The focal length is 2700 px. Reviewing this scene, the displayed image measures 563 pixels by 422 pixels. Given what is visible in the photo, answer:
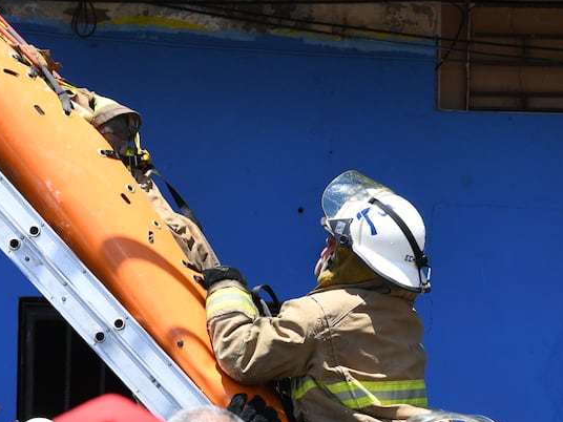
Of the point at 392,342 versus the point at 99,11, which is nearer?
the point at 392,342

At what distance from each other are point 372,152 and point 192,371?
3579mm

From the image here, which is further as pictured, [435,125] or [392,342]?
[435,125]

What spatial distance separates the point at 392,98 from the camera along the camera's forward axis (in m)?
12.8

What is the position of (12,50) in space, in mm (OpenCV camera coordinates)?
(-1001, -595, 10076)

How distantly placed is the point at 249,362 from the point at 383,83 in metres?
3.98

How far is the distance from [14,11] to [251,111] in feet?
3.95

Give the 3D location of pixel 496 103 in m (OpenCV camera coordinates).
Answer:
(1.02, -0.51, 12.84)

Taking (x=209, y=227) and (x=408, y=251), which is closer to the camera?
(x=408, y=251)

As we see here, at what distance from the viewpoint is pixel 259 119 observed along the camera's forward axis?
498 inches

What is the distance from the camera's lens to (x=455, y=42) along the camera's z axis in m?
12.8

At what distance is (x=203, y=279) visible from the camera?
384 inches

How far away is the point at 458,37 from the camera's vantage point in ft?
42.0

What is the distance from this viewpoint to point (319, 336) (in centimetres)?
906

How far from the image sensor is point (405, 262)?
30.2ft

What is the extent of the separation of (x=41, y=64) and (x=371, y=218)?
1.71m

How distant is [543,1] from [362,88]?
97cm

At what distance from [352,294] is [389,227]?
0.28 m

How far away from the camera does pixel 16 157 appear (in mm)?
9735

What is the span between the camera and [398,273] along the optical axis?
9.16 m

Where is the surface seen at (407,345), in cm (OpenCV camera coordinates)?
(44, 47, 942)
